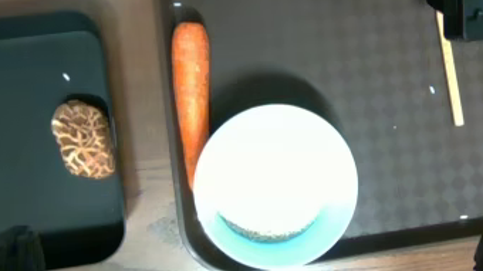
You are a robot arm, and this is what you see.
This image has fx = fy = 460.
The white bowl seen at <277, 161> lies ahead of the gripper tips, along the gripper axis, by 23.6 centimetres.
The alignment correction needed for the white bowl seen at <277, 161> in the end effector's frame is 1.2 centimetres to the right and 14.1 centimetres down.
